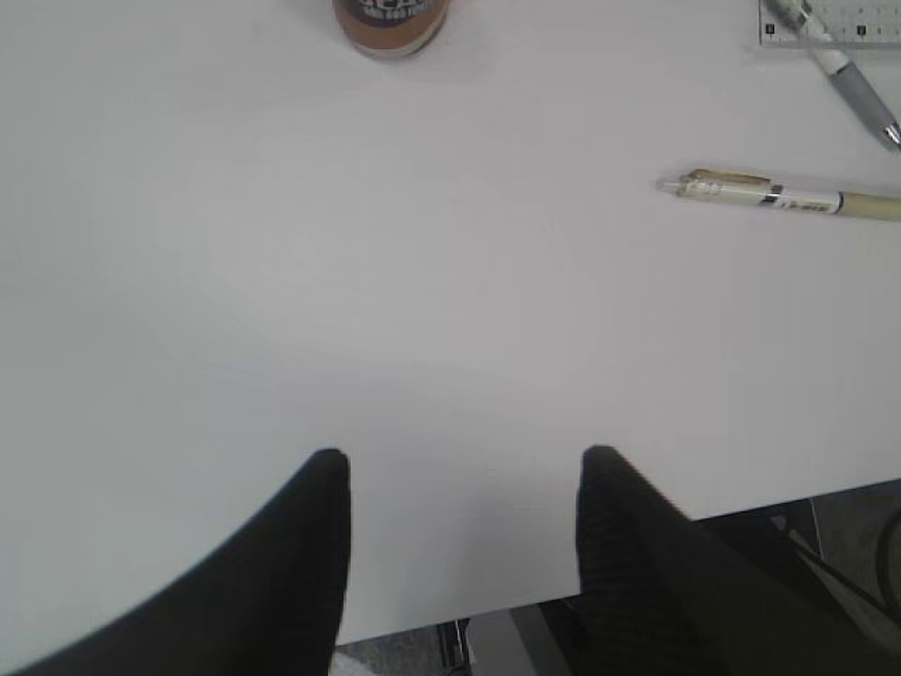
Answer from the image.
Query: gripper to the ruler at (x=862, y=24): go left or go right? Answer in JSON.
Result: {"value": "right"}
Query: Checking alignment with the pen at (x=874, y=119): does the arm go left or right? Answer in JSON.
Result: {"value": "right"}
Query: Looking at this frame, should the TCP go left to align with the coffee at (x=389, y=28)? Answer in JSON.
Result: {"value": true}
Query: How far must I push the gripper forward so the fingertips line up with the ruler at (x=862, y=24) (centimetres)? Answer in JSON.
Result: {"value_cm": 30.4}
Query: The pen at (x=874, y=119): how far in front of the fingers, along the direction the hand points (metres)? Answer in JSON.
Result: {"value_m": 0.284}
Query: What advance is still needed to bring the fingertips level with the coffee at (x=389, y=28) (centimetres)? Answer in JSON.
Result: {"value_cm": 24.1}
